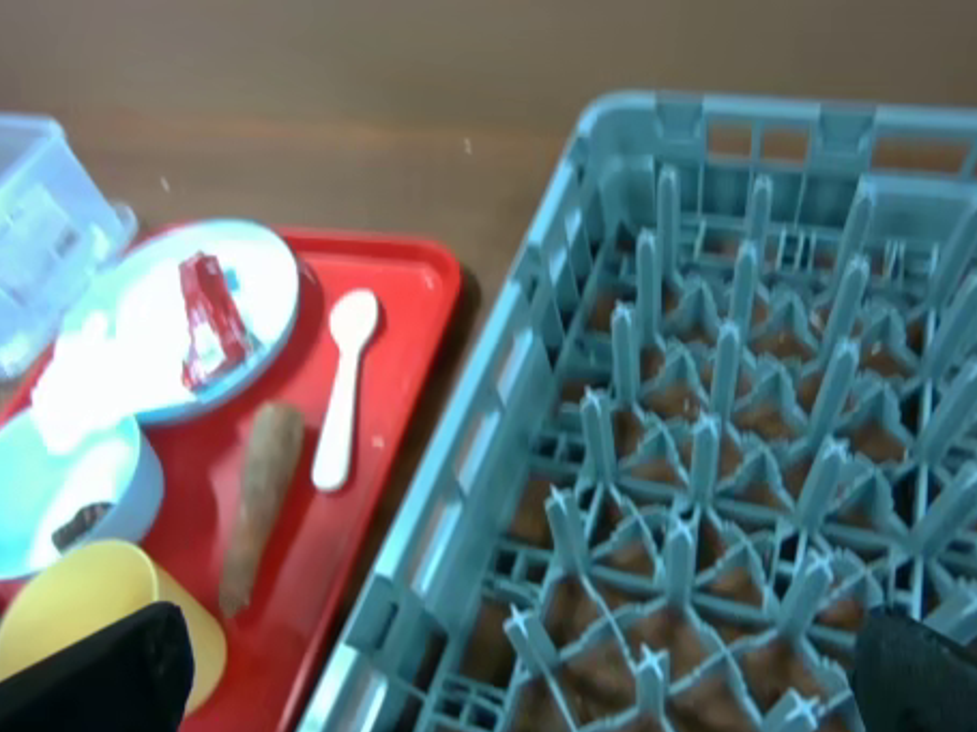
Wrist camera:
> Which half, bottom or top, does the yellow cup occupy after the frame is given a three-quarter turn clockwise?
bottom
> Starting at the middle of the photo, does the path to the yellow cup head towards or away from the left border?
towards
